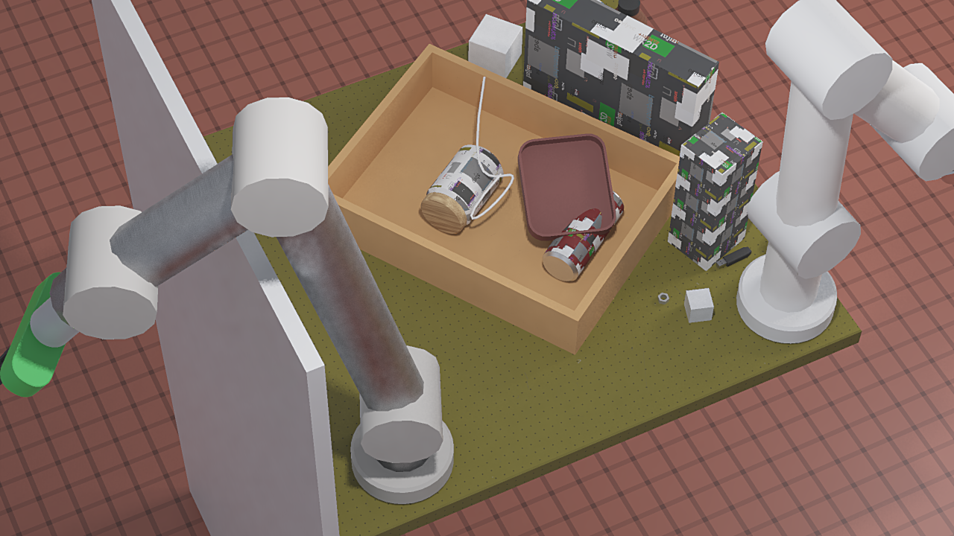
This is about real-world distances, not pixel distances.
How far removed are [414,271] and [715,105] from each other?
1.51 metres

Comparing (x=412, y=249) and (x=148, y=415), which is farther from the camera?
(x=148, y=415)

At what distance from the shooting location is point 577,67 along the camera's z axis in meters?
2.77

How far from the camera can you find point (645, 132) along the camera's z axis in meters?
2.78

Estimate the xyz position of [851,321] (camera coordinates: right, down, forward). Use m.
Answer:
(0.482, 0.069, 2.669)

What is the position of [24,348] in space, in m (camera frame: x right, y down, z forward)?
(-0.484, 0.086, 2.218)

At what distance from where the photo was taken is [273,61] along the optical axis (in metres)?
4.12

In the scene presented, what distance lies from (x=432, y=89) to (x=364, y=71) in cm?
123.6

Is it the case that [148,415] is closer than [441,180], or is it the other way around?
[441,180]

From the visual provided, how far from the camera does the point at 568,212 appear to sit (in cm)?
269.8

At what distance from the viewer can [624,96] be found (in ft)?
9.02

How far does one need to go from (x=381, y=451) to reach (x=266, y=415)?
0.497ft

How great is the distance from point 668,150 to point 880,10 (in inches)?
62.85

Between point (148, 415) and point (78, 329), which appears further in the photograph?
point (148, 415)

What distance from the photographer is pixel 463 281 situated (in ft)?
8.69

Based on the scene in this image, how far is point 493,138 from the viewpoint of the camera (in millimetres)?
2839

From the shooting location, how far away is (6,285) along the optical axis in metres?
3.79
